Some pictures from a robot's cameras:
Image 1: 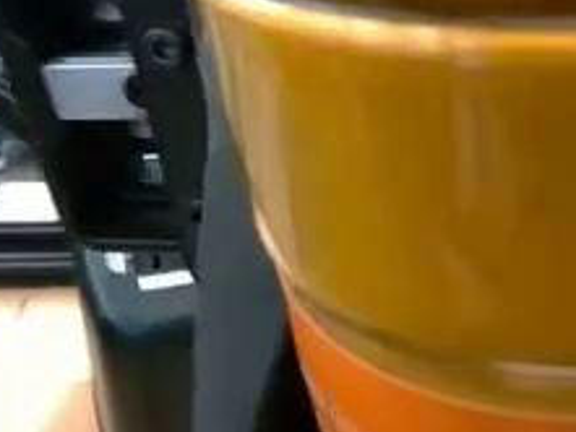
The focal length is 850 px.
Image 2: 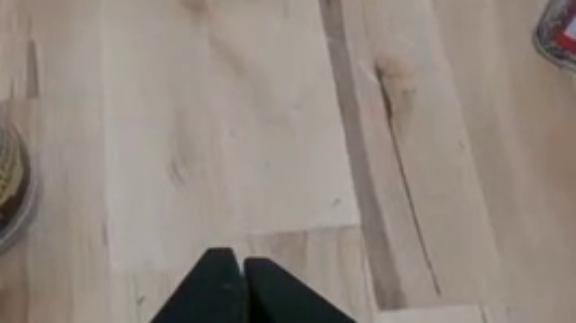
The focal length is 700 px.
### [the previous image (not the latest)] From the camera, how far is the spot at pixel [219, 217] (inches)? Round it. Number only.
3

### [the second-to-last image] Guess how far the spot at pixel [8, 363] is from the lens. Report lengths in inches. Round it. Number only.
24

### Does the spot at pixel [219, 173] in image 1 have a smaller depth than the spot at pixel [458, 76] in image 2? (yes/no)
Yes

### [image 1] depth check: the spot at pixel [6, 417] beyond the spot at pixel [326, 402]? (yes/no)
Yes

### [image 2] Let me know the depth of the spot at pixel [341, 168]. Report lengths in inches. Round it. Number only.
10

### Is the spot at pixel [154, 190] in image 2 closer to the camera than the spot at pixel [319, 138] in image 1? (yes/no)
No

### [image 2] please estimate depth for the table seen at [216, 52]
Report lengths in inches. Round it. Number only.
11

